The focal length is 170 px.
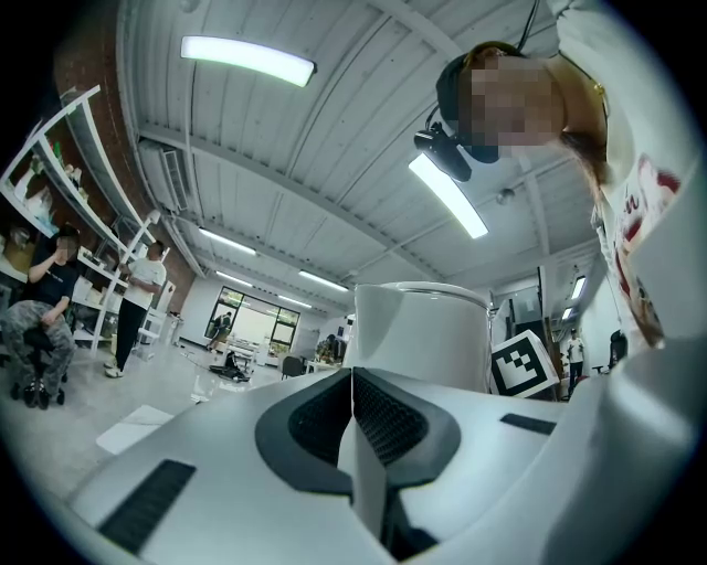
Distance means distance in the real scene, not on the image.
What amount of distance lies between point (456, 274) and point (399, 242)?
5.125 ft

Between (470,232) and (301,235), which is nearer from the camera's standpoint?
(470,232)

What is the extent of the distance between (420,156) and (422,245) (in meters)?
1.72

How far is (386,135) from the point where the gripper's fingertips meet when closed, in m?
1.92

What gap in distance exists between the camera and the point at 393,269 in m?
3.46

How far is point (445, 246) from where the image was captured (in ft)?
8.30

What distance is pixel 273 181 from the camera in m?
1.72

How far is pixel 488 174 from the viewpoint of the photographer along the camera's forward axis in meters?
1.35

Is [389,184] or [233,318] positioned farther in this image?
[233,318]

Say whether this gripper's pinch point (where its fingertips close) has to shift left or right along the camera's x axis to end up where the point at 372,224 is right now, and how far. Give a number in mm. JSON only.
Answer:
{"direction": "right", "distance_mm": 299}

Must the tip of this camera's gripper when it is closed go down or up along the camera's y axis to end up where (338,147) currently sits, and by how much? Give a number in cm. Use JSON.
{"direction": "up", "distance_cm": 148.9}

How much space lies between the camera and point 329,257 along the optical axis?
344.2 cm

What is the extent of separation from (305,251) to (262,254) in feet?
3.15

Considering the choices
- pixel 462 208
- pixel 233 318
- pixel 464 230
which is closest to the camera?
pixel 462 208

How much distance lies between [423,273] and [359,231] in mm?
1484

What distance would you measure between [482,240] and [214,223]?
16.490 ft

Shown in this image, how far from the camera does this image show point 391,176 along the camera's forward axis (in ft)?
5.52

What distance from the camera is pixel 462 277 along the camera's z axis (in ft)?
9.96

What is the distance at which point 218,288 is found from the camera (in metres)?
4.97

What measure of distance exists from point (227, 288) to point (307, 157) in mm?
5189

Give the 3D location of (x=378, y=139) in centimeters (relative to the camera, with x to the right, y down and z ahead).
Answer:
(25.6, -142.2, 133.9)

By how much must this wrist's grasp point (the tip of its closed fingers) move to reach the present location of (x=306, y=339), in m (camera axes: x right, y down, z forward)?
(-1.529, 1.818, 5.181)

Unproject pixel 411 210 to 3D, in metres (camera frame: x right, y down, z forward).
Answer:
(0.788, -0.977, 2.056)

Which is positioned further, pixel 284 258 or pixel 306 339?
pixel 306 339

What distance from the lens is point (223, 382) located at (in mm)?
2461

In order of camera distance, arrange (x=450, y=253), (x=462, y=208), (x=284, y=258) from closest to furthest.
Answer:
(x=462, y=208), (x=450, y=253), (x=284, y=258)

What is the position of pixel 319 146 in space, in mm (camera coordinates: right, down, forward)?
(-348, -1471, 1476)
